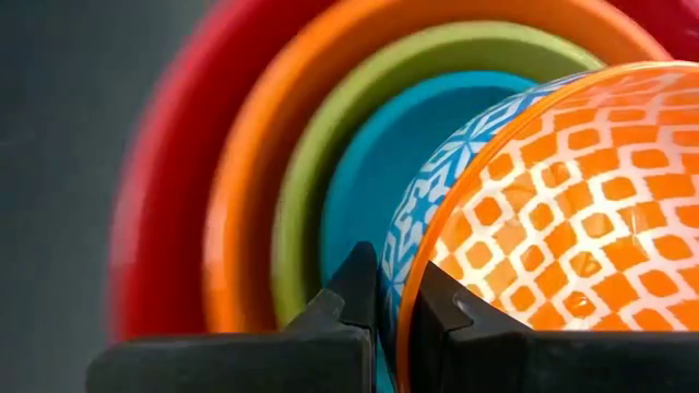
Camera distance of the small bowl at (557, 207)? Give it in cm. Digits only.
12.9
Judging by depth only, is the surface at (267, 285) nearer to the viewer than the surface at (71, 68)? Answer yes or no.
Yes.
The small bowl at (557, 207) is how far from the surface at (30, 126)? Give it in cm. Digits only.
26.3
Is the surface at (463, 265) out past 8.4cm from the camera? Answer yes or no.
Yes.
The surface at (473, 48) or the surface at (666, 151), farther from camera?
surface at (473, 48)
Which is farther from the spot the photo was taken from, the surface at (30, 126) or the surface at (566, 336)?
surface at (30, 126)
